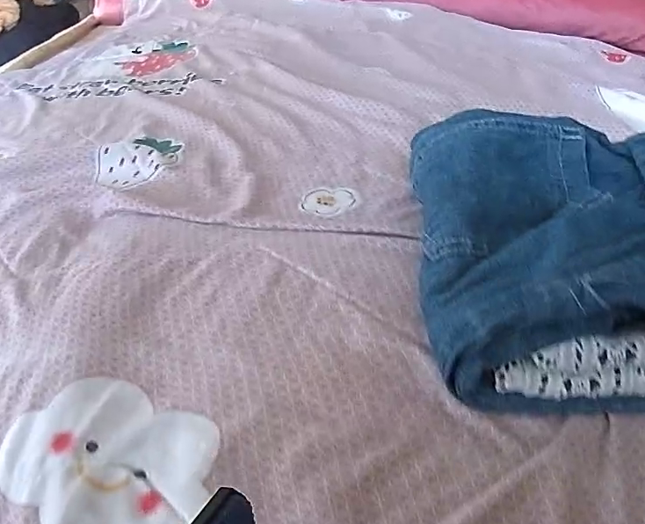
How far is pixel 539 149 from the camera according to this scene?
269 mm

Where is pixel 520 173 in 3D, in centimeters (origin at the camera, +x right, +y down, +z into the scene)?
(9.6, -4.6, 25.5)

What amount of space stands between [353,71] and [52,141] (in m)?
0.284

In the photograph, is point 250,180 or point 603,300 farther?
point 250,180

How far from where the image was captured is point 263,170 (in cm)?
35.5

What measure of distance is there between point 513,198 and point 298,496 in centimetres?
16.4

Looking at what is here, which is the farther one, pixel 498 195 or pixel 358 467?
pixel 498 195

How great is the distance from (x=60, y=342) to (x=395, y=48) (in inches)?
18.76

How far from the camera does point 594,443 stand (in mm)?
174

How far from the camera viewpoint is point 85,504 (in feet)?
0.559

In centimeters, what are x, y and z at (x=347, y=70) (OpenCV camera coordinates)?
(1.6, -18.6, 50.8)

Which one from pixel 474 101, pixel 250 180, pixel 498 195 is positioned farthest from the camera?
pixel 474 101

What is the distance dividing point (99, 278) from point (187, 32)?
52.7 centimetres

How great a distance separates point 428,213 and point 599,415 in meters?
0.119

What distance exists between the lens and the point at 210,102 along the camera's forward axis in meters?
0.454

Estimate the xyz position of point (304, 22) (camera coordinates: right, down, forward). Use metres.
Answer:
(-0.039, -0.311, 0.662)

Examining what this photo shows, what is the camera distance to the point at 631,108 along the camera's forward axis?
1.520 feet

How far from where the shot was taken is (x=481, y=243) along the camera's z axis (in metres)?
0.221

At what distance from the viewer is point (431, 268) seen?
0.730 ft

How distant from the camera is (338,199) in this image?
1.074 feet

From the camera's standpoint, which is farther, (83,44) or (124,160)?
(83,44)

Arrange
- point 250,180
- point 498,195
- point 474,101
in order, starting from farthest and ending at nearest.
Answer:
1. point 474,101
2. point 250,180
3. point 498,195

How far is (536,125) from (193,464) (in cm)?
24.0
